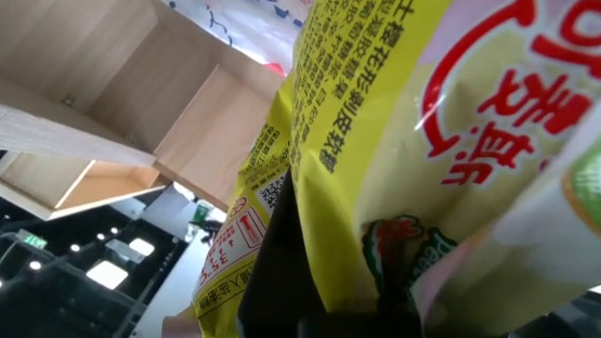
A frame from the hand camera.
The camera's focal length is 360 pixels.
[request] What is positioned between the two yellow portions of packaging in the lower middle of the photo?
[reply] A black object
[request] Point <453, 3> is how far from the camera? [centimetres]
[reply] 5.1 cm
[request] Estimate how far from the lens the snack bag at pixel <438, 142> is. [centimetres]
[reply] 5.3 cm
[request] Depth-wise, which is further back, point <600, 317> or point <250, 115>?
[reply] point <250, 115>
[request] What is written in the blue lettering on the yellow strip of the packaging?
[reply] The lettering on the yellow strip is black, not blue.
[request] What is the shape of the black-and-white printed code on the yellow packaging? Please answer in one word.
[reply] Square
